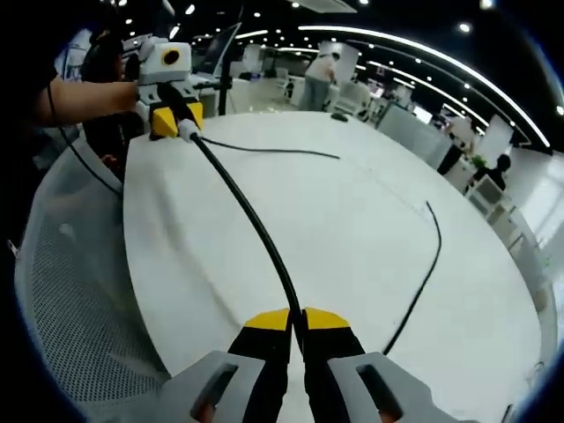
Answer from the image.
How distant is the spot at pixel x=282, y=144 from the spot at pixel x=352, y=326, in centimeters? 46.3
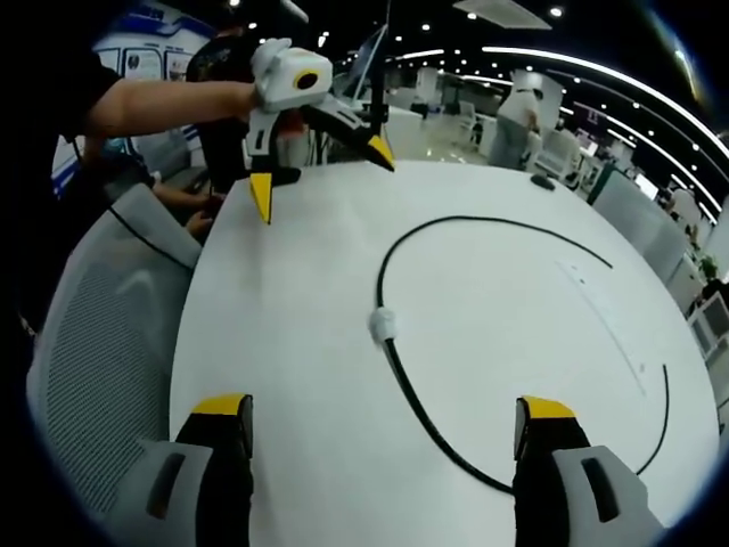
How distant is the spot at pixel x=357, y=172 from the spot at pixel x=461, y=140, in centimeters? 463.7
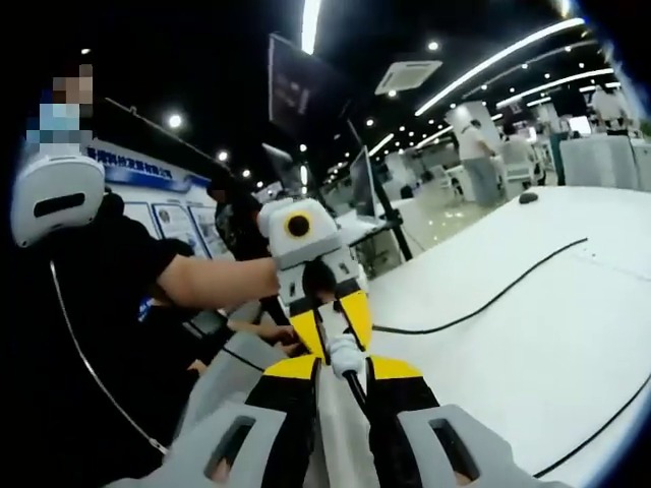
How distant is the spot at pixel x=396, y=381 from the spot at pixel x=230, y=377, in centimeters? 28.5
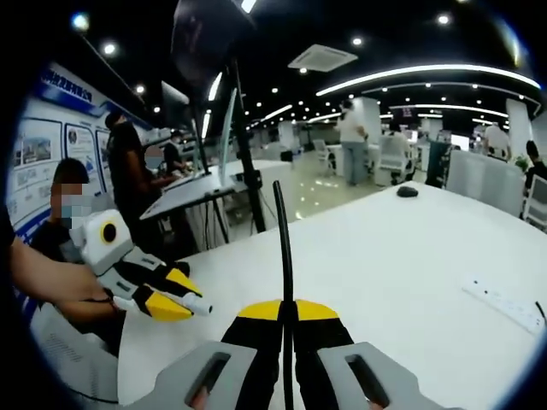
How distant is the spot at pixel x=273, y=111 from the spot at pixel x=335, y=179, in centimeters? 282.8
